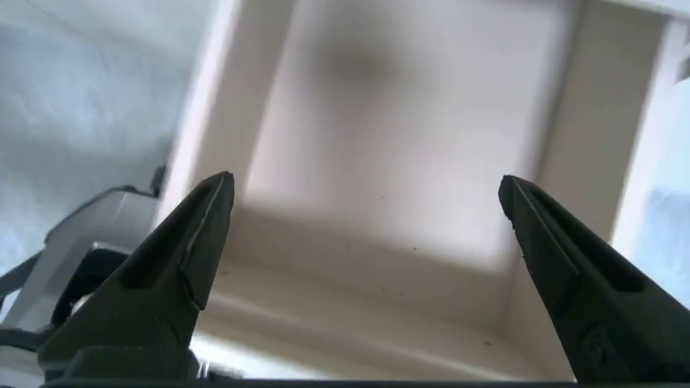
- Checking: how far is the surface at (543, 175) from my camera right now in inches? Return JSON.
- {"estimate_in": 13.6}
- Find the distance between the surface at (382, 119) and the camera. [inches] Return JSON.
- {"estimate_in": 14.4}
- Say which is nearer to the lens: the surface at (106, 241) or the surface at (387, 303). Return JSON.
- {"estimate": "surface at (387, 303)"}
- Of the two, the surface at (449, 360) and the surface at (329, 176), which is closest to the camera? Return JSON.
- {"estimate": "surface at (449, 360)"}
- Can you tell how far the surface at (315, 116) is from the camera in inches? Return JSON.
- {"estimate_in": 14.5}
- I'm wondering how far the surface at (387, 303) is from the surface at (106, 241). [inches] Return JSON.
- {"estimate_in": 17.8}
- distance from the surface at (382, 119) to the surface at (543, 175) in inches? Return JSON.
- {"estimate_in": 6.7}
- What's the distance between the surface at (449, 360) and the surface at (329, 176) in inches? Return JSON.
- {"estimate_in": 8.0}
